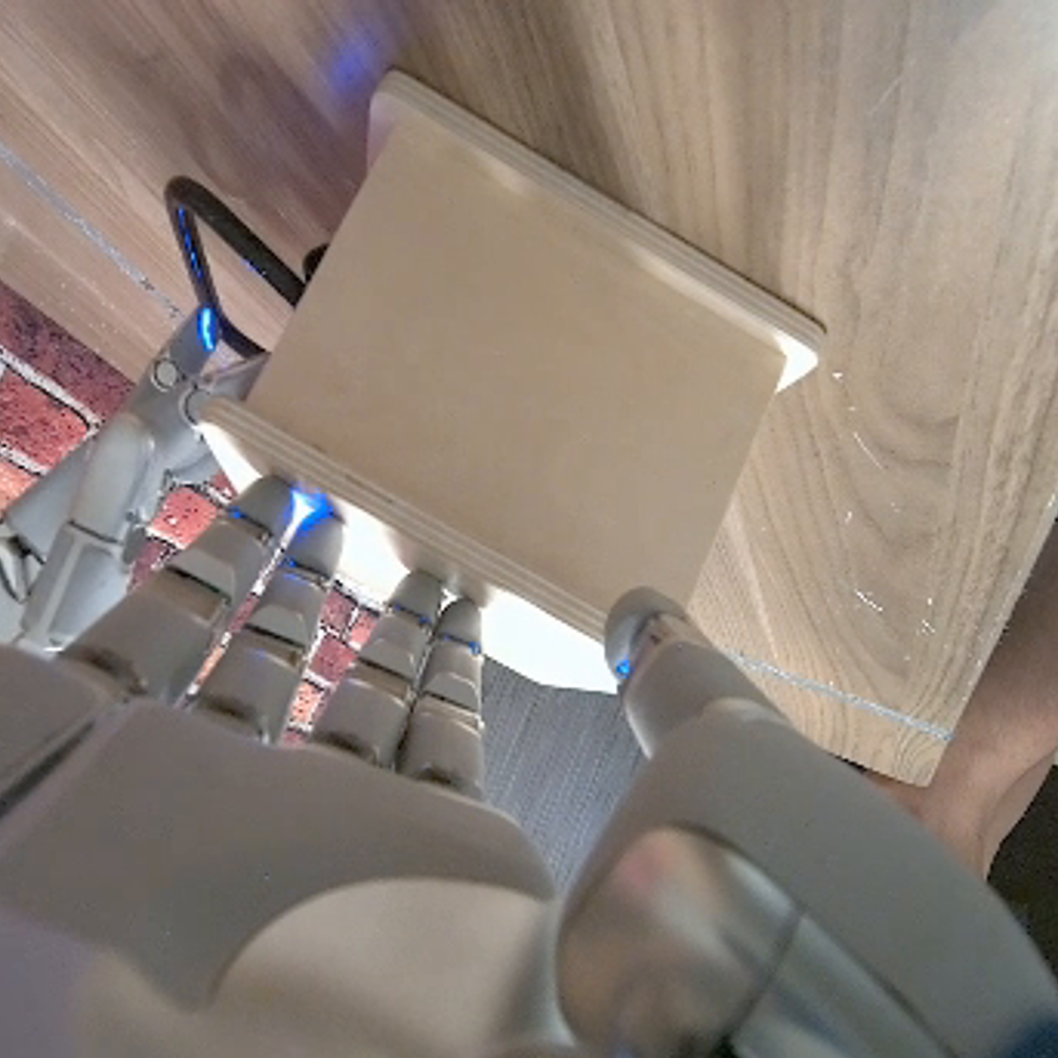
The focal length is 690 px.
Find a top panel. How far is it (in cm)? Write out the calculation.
Location: (529, 384)
Endpoints: (309, 289), (723, 516)
Span in the image = sqrt((723 - 309)^2 + (516 - 289)^2) = 472 px
Actual span ≈ 12.5 cm
Depth = focal length * actual span / span in the image = 690 * 12.5 / 472 = 18.3 cm
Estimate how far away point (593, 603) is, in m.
0.175
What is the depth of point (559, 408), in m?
0.186
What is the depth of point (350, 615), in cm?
108.6
